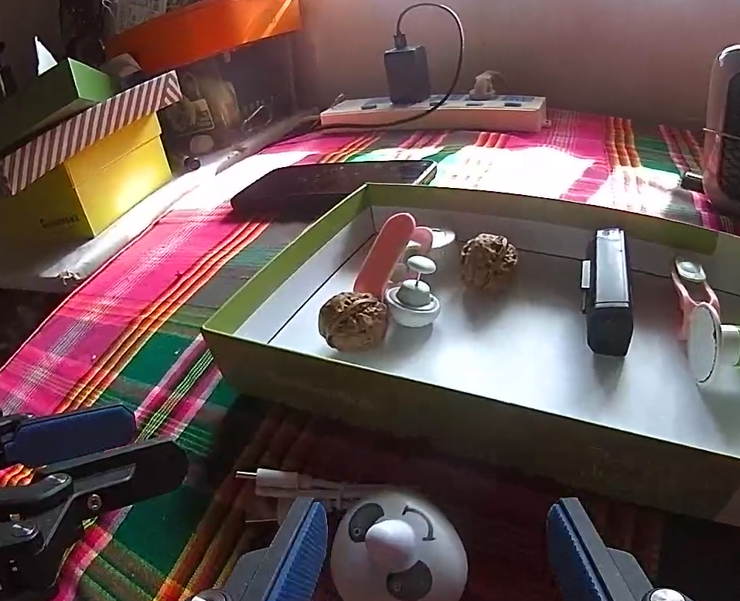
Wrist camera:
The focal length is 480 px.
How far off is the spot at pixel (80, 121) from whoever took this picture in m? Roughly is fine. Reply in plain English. It's 0.39 m away.
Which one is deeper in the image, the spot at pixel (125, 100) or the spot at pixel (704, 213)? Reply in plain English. The spot at pixel (125, 100) is the more distant one.
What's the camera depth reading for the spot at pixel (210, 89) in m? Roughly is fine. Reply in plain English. I'd say 0.59 m.
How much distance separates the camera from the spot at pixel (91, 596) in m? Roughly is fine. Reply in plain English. It's roughly 0.14 m from the lens.
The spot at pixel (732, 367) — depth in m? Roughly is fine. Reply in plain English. About 0.16 m.
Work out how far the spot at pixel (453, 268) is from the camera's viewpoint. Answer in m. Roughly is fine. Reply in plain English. It's about 0.26 m away.
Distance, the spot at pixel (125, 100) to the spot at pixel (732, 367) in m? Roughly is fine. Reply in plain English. It comes to 0.55 m.
